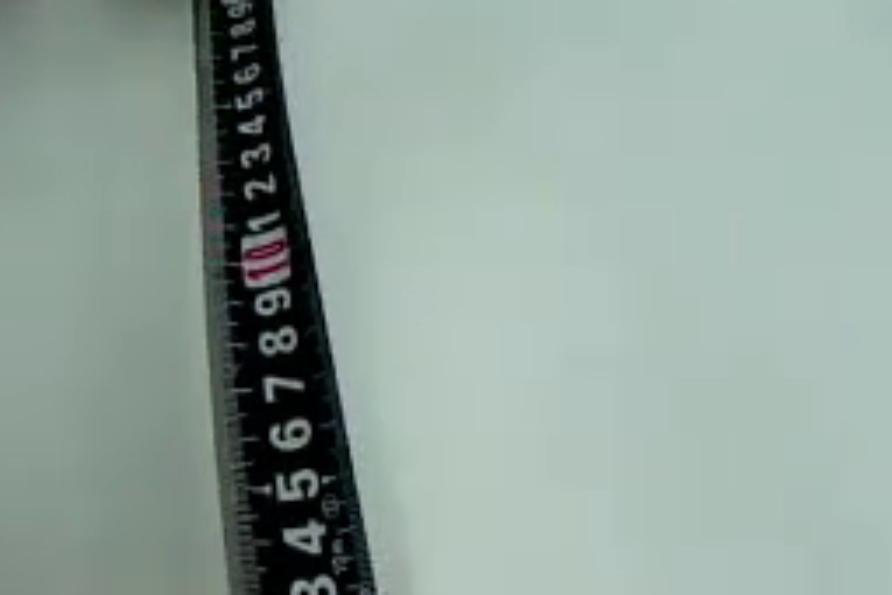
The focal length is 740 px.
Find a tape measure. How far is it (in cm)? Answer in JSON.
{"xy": [302, 565], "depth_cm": 12.0}
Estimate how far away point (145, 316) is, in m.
0.162
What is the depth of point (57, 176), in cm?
17.9
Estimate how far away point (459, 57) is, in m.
0.203
